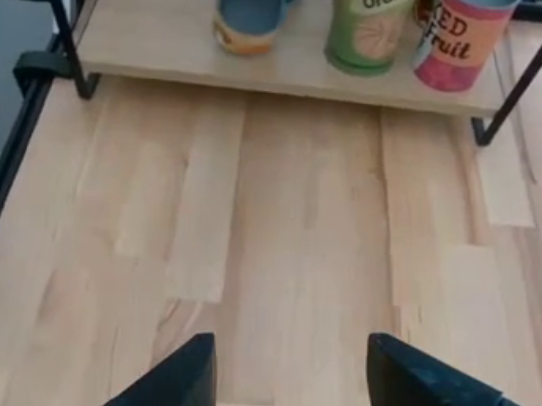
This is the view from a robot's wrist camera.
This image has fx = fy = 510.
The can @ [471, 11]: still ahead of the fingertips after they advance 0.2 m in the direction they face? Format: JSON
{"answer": true}
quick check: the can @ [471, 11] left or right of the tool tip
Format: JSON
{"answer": "right"}
